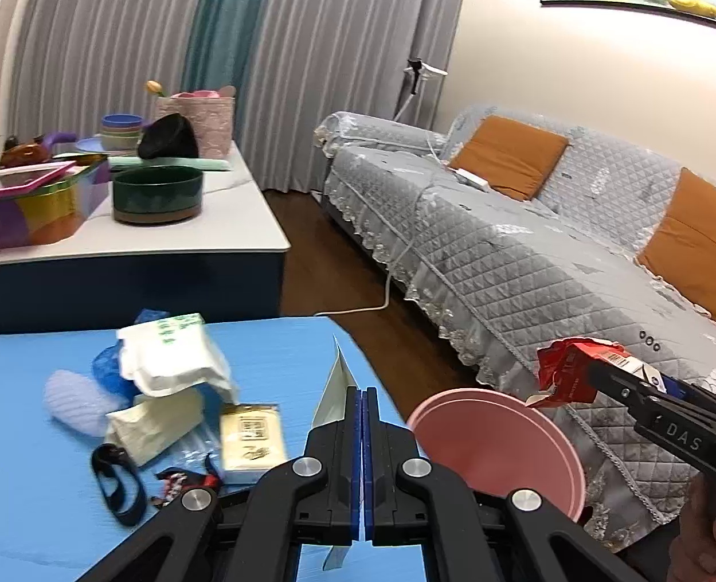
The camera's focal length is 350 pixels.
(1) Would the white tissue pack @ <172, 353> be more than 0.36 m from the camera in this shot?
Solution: no
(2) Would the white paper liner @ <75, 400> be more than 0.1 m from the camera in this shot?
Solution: yes
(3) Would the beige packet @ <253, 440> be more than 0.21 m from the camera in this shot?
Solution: yes
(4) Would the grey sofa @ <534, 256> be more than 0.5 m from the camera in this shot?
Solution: yes
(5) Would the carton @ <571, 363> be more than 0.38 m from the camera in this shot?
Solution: no
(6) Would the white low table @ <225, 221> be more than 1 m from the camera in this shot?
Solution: no
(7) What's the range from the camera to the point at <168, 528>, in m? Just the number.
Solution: 0.051
